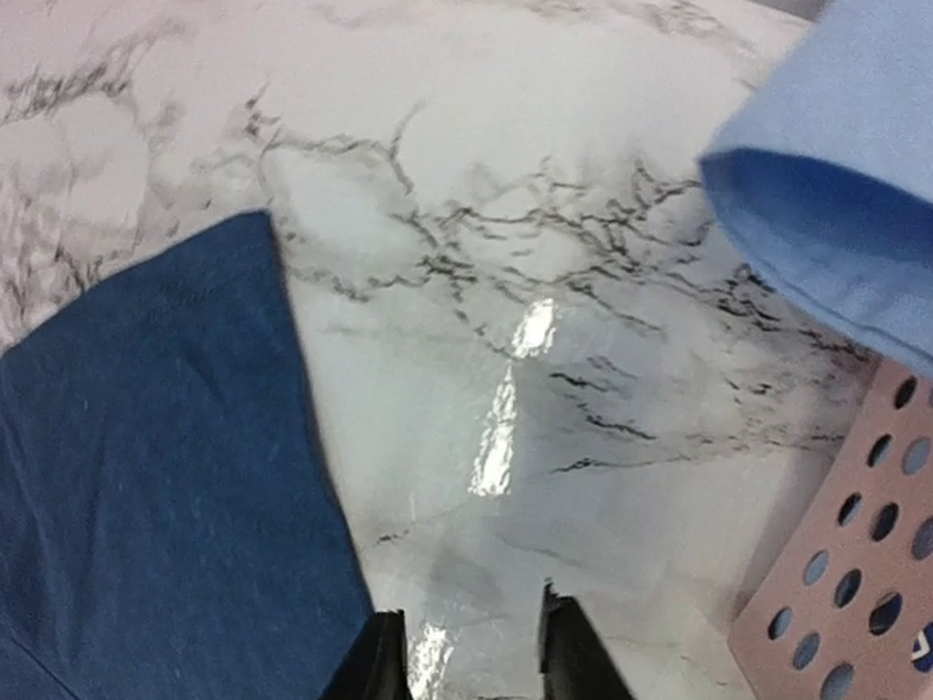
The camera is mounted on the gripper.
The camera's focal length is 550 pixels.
Operator: If the navy cloth at (158, 582) were pushed directly away from the centre of the photo, which way would it move in the image, right or left?
Robot: left
Operator: The navy cloth at (158, 582) would linger in the frame longest under a pan in which direction, right or left?
Robot: left
Operator: Suppose the image were accidentally flipped left-to-right. On which side of centre would the pink perforated basket at (829, 643) then be, right or left?
Robot: left
